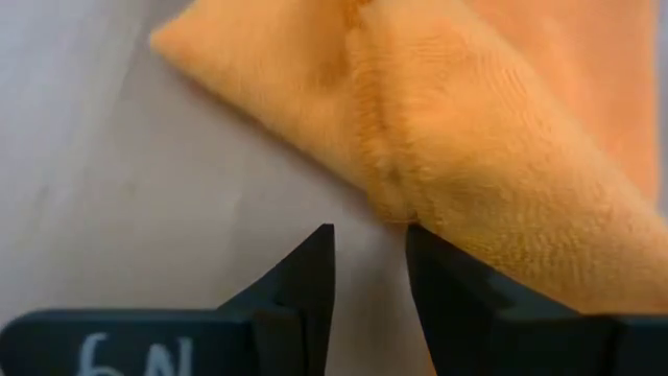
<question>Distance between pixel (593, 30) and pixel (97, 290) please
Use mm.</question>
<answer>Roughly 205 mm</answer>
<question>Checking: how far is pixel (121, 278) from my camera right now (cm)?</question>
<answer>Roughly 10.0 cm</answer>
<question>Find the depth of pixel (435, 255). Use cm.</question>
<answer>Roughly 8.3 cm</answer>
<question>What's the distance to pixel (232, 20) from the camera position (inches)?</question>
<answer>Roughly 4.6 in</answer>
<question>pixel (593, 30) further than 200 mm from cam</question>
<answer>No</answer>
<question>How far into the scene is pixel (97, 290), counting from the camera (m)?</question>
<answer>Roughly 0.098 m</answer>
